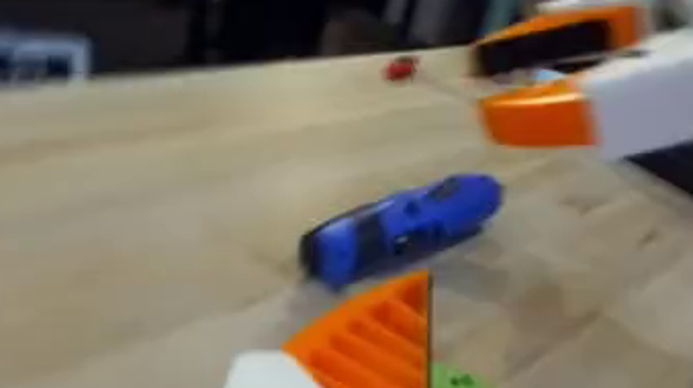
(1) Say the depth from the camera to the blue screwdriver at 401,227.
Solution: 20.2 inches
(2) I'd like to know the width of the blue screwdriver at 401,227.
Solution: 2.0 inches
